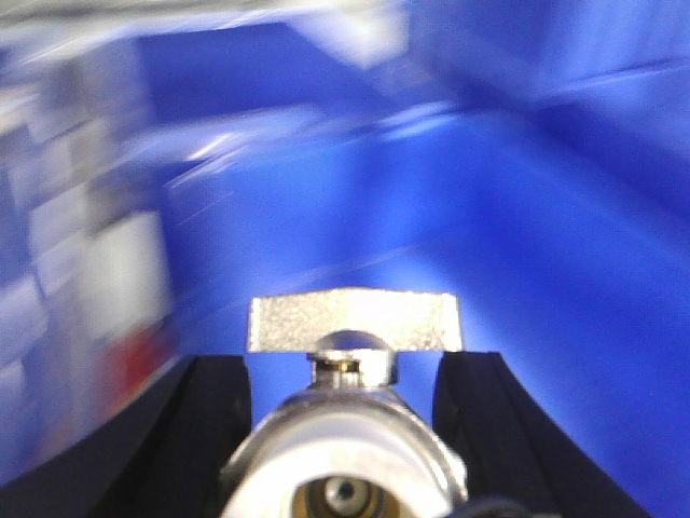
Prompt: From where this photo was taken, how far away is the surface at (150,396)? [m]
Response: In camera coordinates, the surface at (150,396) has a depth of 0.095m.

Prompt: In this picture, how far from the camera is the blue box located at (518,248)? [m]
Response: The z-distance from the camera to the blue box located at (518,248) is 0.558m.

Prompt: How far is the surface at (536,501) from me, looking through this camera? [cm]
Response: The surface at (536,501) is at a depth of 7.1cm.

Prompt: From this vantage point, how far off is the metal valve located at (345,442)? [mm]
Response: From the lens, the metal valve located at (345,442) is about 88mm away.

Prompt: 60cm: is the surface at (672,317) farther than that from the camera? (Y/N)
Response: N

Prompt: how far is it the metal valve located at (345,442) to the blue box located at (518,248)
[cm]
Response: Measured point to point, the metal valve located at (345,442) and the blue box located at (518,248) are 50.7cm apart.

